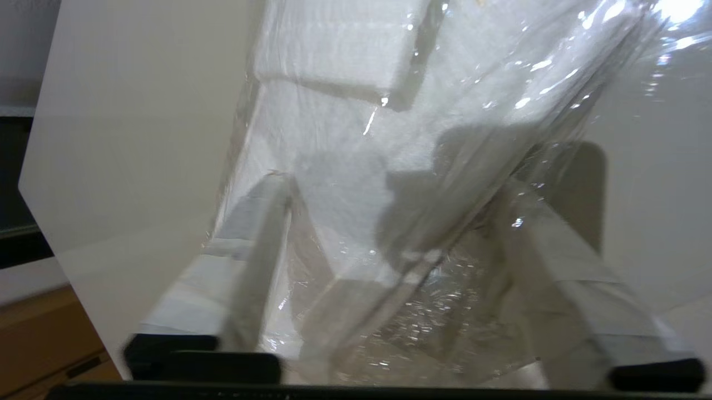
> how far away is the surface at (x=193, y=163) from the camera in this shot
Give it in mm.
It's 200 mm away.
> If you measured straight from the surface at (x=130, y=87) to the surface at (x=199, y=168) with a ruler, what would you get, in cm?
Somewhere around 6.9 cm.
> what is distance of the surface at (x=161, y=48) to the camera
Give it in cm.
19.0 cm from the camera.
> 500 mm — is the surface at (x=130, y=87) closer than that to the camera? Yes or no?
yes
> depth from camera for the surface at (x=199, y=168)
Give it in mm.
It's roughly 199 mm from the lens.
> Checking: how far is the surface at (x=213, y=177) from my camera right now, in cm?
It's roughly 19.5 cm from the lens.
